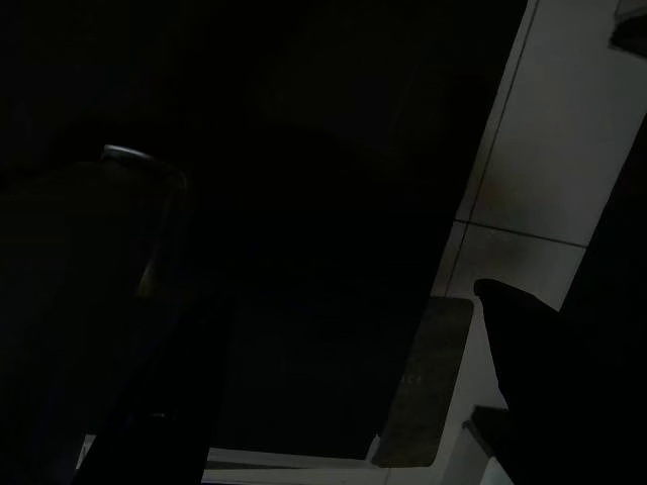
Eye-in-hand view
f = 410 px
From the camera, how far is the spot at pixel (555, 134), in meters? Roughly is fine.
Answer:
Approx. 0.57 m
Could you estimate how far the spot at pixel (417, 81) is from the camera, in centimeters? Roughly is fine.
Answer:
Approx. 52 cm
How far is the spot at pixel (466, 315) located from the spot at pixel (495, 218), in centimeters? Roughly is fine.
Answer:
Approx. 16 cm
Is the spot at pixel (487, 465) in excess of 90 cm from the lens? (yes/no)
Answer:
No
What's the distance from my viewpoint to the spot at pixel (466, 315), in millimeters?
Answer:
Approx. 639 mm
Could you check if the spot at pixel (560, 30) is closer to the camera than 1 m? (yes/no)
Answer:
Yes
